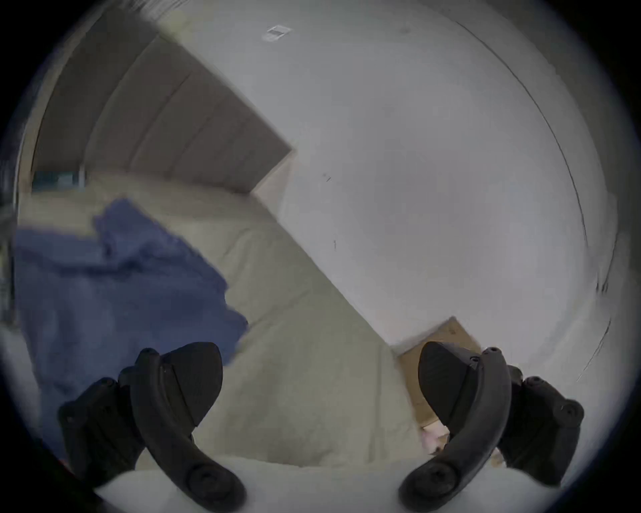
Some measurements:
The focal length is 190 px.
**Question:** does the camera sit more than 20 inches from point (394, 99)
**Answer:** Yes.

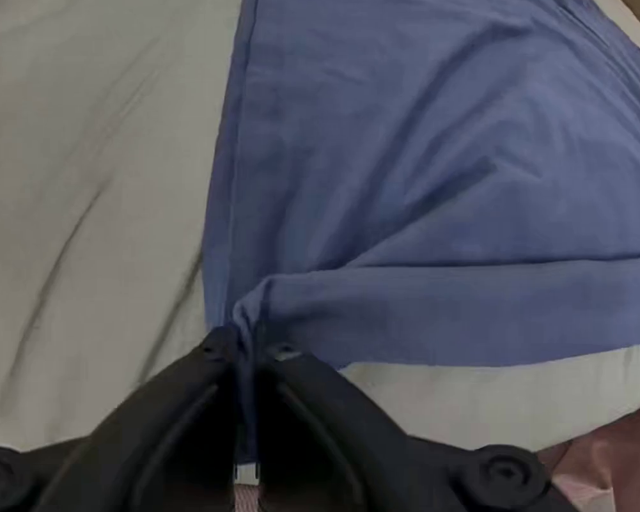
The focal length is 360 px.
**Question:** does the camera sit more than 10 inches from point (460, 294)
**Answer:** No.

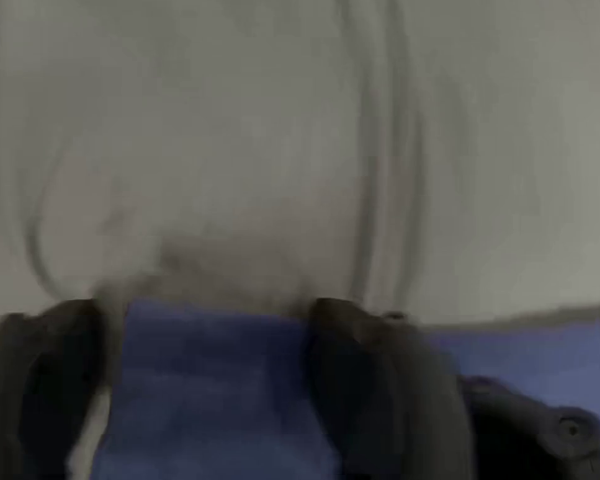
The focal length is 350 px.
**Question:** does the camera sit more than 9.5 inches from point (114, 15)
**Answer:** No.

